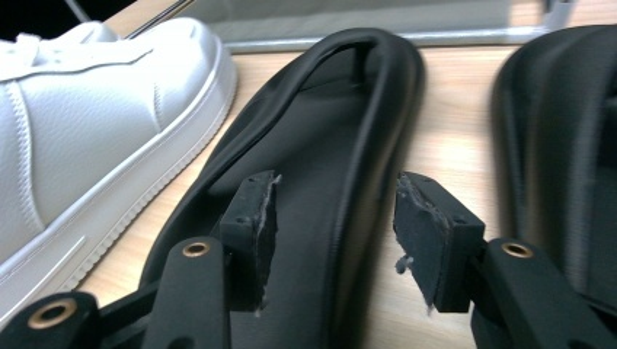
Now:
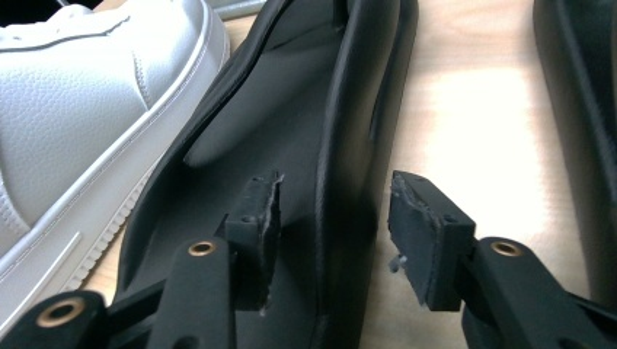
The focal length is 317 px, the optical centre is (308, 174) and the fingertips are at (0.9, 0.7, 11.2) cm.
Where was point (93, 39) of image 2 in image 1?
[121, 67]
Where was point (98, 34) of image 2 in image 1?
[125, 63]
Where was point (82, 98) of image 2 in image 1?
[106, 118]
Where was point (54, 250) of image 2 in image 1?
[61, 251]
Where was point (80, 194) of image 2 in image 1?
[91, 202]
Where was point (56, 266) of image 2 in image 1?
[59, 266]
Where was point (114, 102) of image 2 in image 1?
[132, 124]
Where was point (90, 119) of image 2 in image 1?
[110, 137]
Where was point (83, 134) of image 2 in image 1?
[102, 149]
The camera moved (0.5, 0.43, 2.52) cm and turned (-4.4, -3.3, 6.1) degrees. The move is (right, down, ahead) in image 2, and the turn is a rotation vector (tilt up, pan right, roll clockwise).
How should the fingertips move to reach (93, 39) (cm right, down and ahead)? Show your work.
Same point in image 1: (121, 67)
Lens distortion: small
Corrected for the turn = (121, 67) rotated by (4.4, 3.3, -6.1) degrees = (129, 63)
Parallax in x = 129 - 93 = 36 px
Pixels from centre = 129 - 308 = -179 px
Depth = (focal length * move right - pixels from centre * move ahead) / parallax = (317 * 0.5 - (-179) * 2.52) / 36 = (158.5 - (-451.08)) / 36 = 609.58 / 36 = 16.9 cm
Right of the camera = (x - centre x) * depth / focal length = (93 - 308) * 16.9 / 317 = -11.5 cm
Down from the camera = (y - centre y) * depth / focal length = (39 - 174) * 16.9 / 317 = -7.2 cm
Offset = (right, down, depth) - fingertips = (-11.5, -7.2, 16.9) - (0.9, 0.7, 11.2) = (-12.4, -7.9, 5.7) cm
Would the fingertips close on that exact spot? no
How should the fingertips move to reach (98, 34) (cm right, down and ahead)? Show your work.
Same point in image 1: (125, 63)
Lens distortion: small
Corrected for the turn = (125, 63) rotated by (4.4, 3.3, -6.1) degrees = (132, 58)
Parallax in x = 132 - 98 = 34 px
Pixels from centre = 132 - 308 = -176 px
Depth = (focal length * move right - pixels from centre * move ahead) / parallax = (317 * 0.5 - (-176) * 2.52) / 34 = (158.5 - (-443.52)) / 34 = 602.02 / 34 = 17.7 cm
Right of the camera = (x - centre x) * depth / focal length = (98 - 308) * 17.7 / 317 = -11.7 cm
Down from the camera = (y - centre y) * depth / focal length = (34 - 174) * 17.7 / 317 = -7.8 cm
Offset = (right, down, depth) - fingertips = (-11.7, -7.8, 17.7) - (0.9, 0.7, 11.2) = (-12.6, -8.5, 6.5) cm
Would the fingertips close on that exact spot? no
